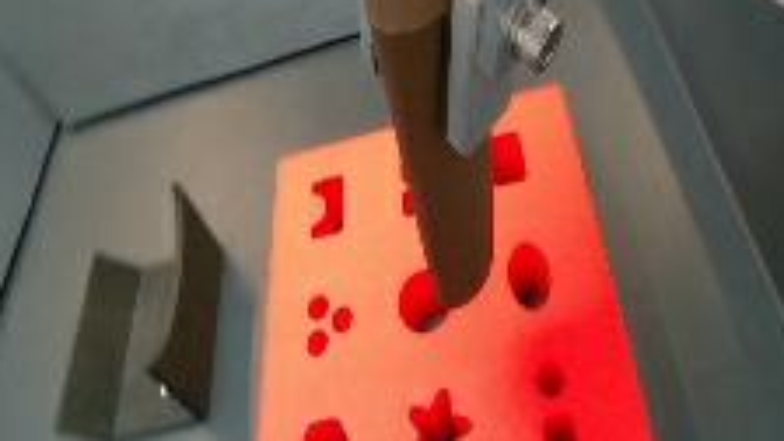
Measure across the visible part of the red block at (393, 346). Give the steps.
Physical size ~ 22.7 cm
Edges: (265, 372), (619, 301)
Size in pixels = sqrt((619 - 265)**2 + (372 - 301)**2) = 361 px
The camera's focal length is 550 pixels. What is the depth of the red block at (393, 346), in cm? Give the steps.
Distance = focal length * physical size / size in pixels = 550 * 22.7 / 361 = 34.6 cm
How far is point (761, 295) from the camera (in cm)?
36.0
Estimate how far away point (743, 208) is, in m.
0.385
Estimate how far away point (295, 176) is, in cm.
43.7
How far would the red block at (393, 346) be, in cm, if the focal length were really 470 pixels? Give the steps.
Distance = focal length * physical size / size in pixels = 470 * 22.7 / 361 = 29.6 cm
